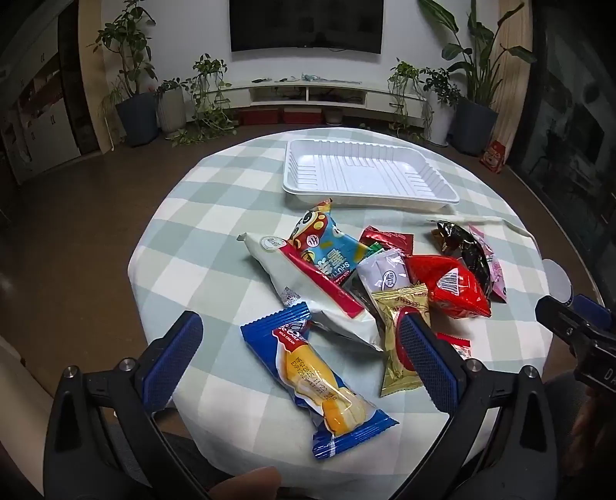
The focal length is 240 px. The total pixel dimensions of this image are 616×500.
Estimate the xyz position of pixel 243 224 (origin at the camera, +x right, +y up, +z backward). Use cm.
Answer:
(-7.6, 3.1, -31.2)

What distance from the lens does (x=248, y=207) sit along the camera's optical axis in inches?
13.23

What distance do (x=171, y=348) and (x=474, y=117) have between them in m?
2.470

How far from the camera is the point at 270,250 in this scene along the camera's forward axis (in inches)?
9.29

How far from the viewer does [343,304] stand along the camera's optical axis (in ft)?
0.684

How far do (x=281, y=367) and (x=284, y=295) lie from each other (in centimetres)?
7.6

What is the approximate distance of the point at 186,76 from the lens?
1.614 meters

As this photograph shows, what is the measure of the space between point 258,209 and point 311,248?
5.10 inches

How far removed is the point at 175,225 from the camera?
1.018 feet

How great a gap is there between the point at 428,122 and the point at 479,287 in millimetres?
2206

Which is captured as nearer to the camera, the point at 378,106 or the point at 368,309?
the point at 368,309

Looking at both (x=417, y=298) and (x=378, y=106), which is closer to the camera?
(x=417, y=298)

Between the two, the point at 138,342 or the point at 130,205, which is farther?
the point at 130,205

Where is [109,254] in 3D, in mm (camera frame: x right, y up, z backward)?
(-974, -36, -930)

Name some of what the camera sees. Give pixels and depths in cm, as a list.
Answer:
- blue wafer pack [314, 379]: 15.3 cm

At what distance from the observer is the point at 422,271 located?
230mm

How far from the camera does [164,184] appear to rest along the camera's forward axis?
132.2 cm

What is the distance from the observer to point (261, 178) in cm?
39.1
